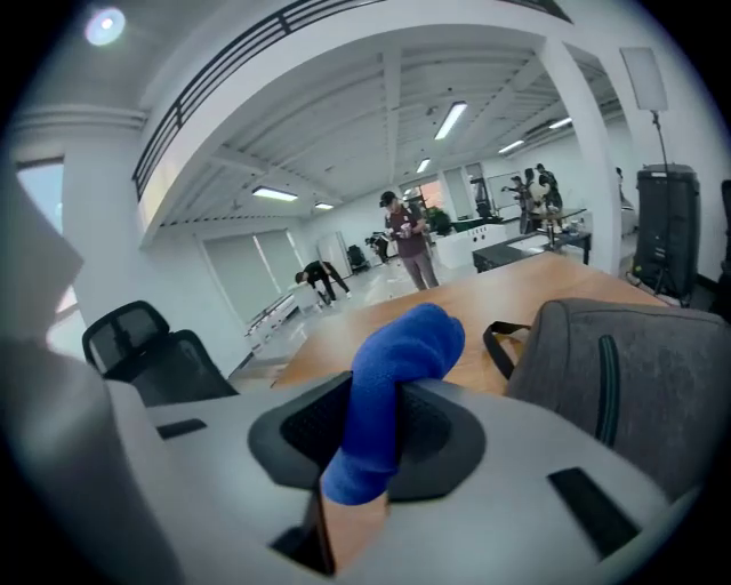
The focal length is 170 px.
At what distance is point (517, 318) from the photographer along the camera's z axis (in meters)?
0.310

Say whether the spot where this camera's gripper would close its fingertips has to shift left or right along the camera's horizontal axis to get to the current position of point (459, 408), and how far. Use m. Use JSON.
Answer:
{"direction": "right", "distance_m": 0.046}

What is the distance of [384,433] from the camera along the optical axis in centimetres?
8.3

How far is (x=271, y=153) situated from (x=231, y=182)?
82.2 cm

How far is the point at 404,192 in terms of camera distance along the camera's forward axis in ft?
16.139

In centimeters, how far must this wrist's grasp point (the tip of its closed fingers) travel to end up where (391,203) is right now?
194.4

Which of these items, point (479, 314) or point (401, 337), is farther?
point (479, 314)

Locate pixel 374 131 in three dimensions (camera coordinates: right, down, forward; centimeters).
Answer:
(12.2, -254.4, 225.4)

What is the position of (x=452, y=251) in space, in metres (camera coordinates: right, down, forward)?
(1.800, -0.747, 3.352)

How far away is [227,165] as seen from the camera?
1.434 meters

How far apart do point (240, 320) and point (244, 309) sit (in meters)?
0.354

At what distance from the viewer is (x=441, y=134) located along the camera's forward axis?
2.260 meters

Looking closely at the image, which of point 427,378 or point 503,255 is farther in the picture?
point 503,255

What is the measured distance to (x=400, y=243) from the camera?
1.897m

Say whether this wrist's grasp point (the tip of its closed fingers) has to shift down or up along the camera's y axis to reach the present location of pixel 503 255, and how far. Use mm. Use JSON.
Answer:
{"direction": "up", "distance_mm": 306}

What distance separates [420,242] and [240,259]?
3.922 metres

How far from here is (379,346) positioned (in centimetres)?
9.7

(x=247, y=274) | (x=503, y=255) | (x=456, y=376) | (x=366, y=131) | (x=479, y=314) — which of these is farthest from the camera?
(x=247, y=274)

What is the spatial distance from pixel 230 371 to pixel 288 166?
382.7 centimetres

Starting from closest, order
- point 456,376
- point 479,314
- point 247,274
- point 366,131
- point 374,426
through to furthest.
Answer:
point 374,426 < point 456,376 < point 479,314 < point 366,131 < point 247,274

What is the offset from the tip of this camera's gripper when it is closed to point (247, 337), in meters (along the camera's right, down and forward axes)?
(-2.360, 0.939, 2.856)

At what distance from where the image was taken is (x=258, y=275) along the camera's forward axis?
3.939 meters

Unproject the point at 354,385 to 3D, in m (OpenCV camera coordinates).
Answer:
(-0.007, 0.058, 0.094)

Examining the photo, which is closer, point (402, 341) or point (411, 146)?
point (402, 341)

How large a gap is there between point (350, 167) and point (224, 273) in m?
3.562

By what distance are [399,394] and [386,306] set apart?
0.537 meters

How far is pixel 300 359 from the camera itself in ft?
1.641
